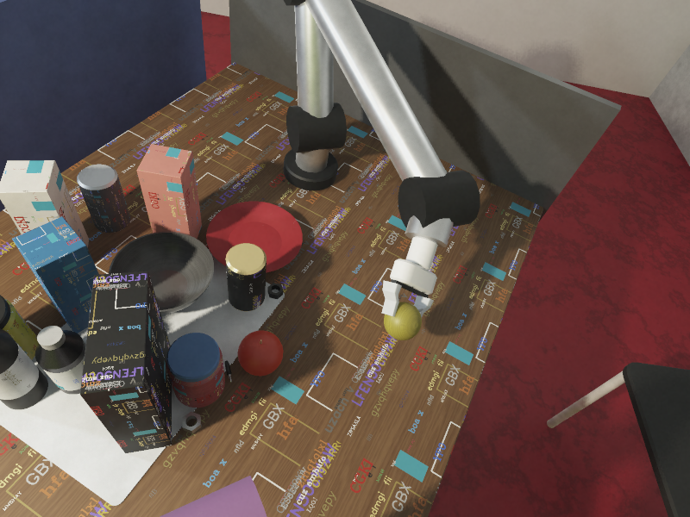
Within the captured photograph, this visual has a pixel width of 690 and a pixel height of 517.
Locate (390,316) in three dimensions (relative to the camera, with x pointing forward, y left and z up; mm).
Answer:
(743, -73, -93)

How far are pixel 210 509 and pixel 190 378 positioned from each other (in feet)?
1.257

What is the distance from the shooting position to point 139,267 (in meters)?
0.840

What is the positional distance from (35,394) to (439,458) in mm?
615

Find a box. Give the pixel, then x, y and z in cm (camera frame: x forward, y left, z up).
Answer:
[128,362], at (51.8, 24.2, -11.6)

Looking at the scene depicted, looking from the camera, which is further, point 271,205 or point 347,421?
point 271,205

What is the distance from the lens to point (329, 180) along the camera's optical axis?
41.25 inches

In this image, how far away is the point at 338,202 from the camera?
104.6cm

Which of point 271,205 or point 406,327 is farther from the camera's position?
point 271,205

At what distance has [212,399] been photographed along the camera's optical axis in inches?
28.12

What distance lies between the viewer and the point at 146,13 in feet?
3.691

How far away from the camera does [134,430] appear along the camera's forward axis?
603 mm

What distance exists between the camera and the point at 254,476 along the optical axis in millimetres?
678

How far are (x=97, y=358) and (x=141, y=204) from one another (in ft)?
1.679

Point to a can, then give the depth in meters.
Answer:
[103, 197], 0.823 meters

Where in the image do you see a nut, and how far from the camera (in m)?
(190, 417), 0.704 m

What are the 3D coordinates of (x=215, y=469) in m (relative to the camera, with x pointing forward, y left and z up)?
(0.675, 0.189, -0.307)

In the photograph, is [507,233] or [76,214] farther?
[507,233]

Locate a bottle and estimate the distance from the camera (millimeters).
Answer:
[61, 358], 632 millimeters

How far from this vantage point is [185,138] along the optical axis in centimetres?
109.6

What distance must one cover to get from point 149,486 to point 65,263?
334mm
